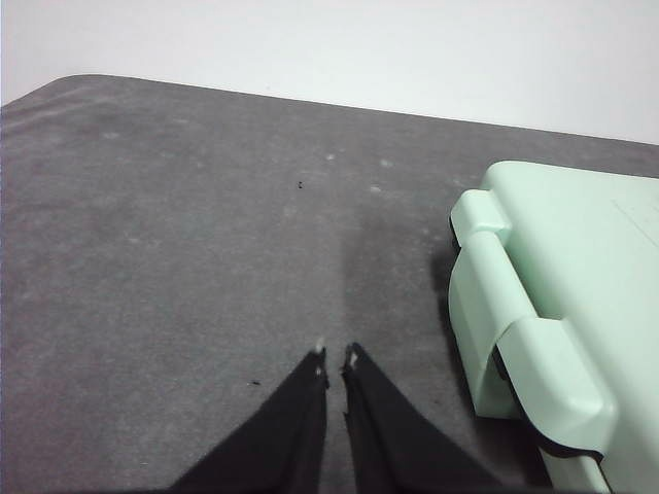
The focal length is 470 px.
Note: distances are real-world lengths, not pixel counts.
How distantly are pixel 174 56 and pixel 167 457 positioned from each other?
595 mm

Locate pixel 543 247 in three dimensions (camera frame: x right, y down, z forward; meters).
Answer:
(0.108, 0.000, 0.246)

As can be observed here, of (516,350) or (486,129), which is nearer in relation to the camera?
(516,350)

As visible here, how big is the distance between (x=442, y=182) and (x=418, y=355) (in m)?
0.267

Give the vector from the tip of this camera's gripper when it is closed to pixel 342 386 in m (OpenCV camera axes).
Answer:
(0.002, 0.049, 0.141)

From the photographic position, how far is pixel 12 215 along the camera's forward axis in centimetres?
36.1

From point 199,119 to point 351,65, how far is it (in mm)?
232

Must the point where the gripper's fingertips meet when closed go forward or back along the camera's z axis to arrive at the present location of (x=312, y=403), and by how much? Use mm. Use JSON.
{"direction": "back", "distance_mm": 31}

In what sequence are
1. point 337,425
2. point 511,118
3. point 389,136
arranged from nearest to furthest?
1. point 337,425
2. point 389,136
3. point 511,118

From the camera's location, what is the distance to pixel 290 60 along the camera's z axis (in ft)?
2.174

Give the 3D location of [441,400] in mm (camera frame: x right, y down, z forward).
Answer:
(58, 86, 262)

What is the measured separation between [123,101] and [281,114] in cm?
20.2

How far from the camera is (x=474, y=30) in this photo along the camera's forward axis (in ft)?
2.089

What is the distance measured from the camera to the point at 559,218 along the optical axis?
0.269m

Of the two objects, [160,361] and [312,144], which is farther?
[312,144]

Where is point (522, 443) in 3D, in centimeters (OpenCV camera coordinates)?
(9.7, 10.2, 24.5)

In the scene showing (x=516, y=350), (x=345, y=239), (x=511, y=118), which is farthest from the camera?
(x=511, y=118)

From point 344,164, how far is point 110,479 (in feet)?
1.257

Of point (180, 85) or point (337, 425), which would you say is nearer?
point (337, 425)

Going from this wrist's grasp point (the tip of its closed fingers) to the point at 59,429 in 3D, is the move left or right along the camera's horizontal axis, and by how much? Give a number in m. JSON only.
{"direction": "left", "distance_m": 0.133}

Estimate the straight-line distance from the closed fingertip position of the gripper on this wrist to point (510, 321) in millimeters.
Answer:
121

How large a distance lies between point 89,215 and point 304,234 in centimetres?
17.1

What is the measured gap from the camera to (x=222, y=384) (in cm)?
25.5

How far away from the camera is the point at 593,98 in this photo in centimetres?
68.8

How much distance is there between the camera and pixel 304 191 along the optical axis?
452mm

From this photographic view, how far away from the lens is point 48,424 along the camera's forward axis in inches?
8.80

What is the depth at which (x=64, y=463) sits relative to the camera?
20.9 cm
